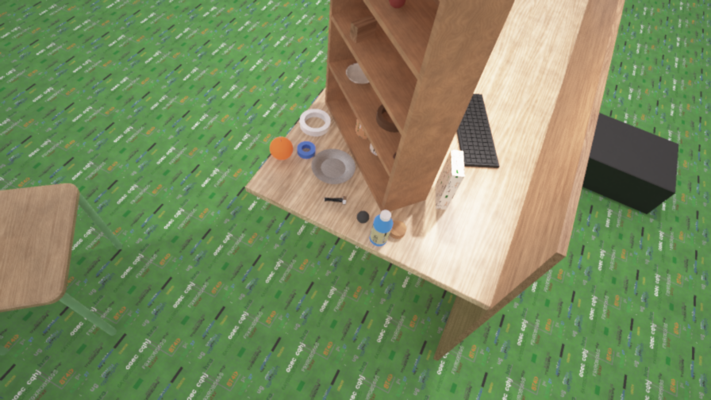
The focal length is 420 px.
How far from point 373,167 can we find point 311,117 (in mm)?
314

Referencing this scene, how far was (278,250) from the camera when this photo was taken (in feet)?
6.316

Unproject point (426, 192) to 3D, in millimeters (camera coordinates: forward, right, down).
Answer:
(1338, 226, -24)

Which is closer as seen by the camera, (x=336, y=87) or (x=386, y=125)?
(x=386, y=125)

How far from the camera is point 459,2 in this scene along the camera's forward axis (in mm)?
744

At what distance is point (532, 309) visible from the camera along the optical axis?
1892 millimetres

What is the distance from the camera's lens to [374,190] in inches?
53.67

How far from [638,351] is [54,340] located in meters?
2.411

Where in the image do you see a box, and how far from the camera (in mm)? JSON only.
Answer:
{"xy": [449, 179], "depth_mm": 1237}

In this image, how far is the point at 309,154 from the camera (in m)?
1.413

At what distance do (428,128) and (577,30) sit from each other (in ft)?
4.691

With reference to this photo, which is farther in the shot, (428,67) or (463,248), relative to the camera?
(463,248)

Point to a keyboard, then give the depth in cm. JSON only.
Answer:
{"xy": [477, 136], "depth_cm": 153.7}

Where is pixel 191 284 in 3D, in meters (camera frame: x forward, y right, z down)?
(1.801, -0.700, 0.361)

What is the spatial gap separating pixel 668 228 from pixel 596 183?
433 millimetres

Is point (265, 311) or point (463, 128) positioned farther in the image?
point (265, 311)

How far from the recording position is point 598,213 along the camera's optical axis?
2.219 metres

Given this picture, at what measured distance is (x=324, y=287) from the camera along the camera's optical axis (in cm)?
185.2

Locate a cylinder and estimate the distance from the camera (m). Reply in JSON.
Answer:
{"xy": [397, 229], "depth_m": 1.288}

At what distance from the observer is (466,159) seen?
147.3 cm
